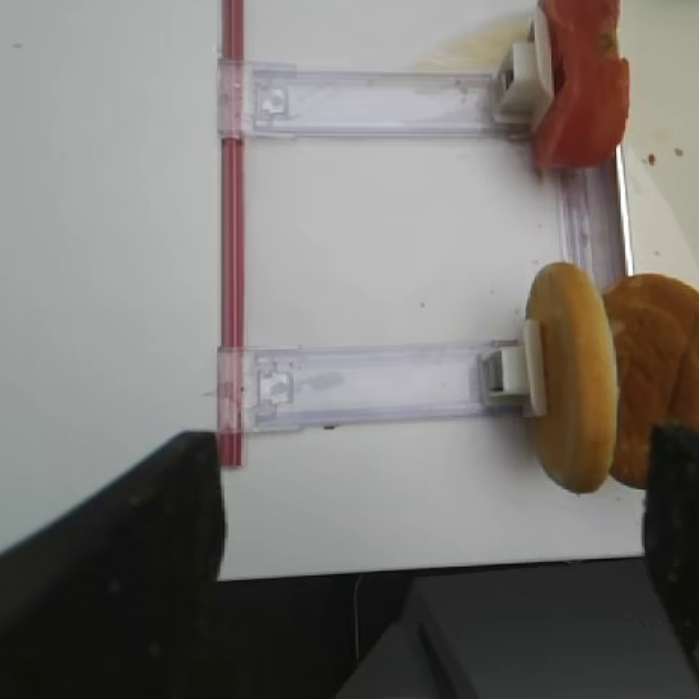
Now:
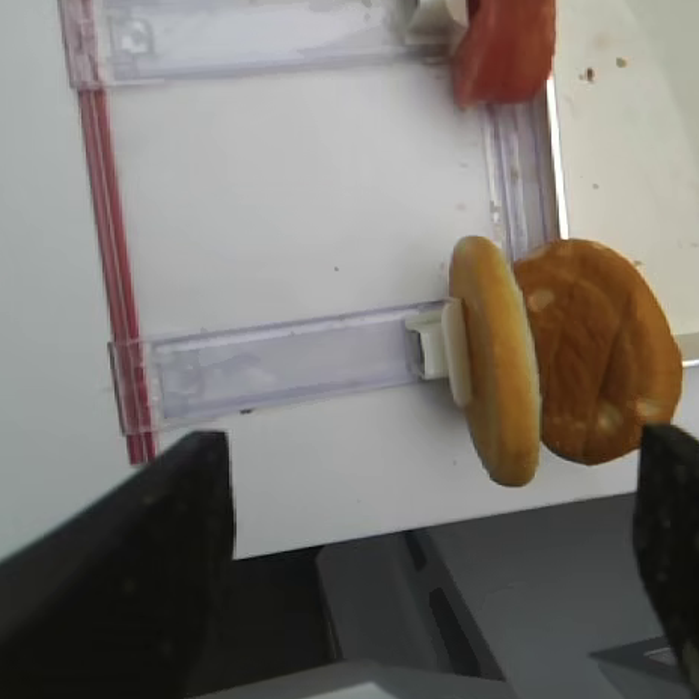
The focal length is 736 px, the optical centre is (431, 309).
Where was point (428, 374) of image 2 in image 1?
[506, 389]
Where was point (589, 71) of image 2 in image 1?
[651, 156]
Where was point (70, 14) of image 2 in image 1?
[224, 79]
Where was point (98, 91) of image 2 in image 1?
[239, 140]
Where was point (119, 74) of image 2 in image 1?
[258, 127]
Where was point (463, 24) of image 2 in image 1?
[549, 96]
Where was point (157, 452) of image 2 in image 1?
[244, 457]
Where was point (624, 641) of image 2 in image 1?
out of view
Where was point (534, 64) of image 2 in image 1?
[608, 129]
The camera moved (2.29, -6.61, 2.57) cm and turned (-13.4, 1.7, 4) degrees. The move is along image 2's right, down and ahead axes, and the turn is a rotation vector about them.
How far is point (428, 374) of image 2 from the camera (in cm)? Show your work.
Same point in image 1: (506, 389)
Lens distortion: small
With the camera's turn undone = (506, 389) rotated by (13.4, -1.7, -4) degrees = (483, 212)
Disparity in y = 212 − 374 = -162 px
Pixels from centre = 212 − 309 = -97 px
Depth = (focal length × move down − pixels from centre × move ahead) / disparity = (736 × (-6.61) − (-97) × 2.57) / (-162) = (-4864.96 − (-249.29)) / (-162) = -4615.67 / (-162) = 28.5 cm
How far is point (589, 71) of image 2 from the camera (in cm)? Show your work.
Same point in image 1: (651, 156)
Lens distortion: small
With the camera's turn undone = (651, 156) rotated by (13.4, -1.7, -4) degrees = (626, -50)
Disparity in y = -50 − 71 = -121 px
Pixels from centre = -50 − 309 = -359 px
Depth = (focal length × move down − pixels from centre × move ahead) / disparity = (736 × (-6.61) − (-359) × 2.57) / (-121) = (-4864.96 − (-922.63)) / (-121) = -3942.33 / (-121) = 32.6 cm
